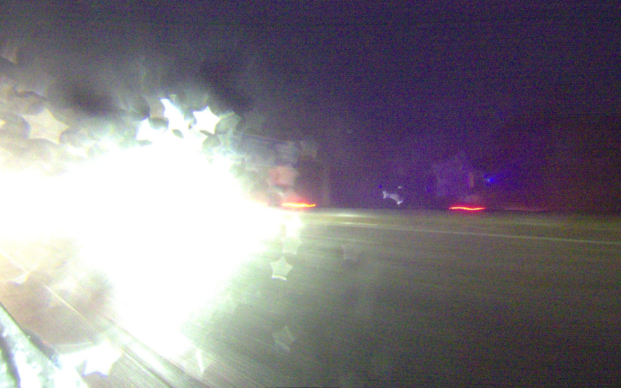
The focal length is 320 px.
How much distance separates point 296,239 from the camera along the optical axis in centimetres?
1095

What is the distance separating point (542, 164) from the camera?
33.2 metres

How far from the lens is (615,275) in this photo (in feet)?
18.8

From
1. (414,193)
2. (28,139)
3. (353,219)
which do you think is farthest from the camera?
(414,193)

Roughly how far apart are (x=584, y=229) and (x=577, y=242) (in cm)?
177

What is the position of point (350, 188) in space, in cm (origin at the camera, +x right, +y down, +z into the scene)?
(1048, -109, 7620)

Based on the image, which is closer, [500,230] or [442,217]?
[500,230]

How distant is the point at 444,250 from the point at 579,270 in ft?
9.44

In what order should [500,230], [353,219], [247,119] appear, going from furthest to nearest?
[353,219]
[500,230]
[247,119]

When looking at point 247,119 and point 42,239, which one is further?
point 42,239

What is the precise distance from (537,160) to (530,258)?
32799mm

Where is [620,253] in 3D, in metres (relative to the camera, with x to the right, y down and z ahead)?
(7.39, 1.40, 7.57)

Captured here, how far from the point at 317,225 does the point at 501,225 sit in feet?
25.4

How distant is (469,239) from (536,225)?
2979 millimetres

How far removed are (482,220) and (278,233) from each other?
790 cm

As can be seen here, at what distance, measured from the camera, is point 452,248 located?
8.71 meters

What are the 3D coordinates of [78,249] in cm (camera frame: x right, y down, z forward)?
(-666, 162, 945)

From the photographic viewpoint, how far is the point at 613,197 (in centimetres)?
3169

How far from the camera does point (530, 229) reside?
1138 cm

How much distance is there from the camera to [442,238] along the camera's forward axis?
35.5ft

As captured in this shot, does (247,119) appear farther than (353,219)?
No

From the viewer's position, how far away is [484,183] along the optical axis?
63567mm

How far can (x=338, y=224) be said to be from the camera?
16.6m
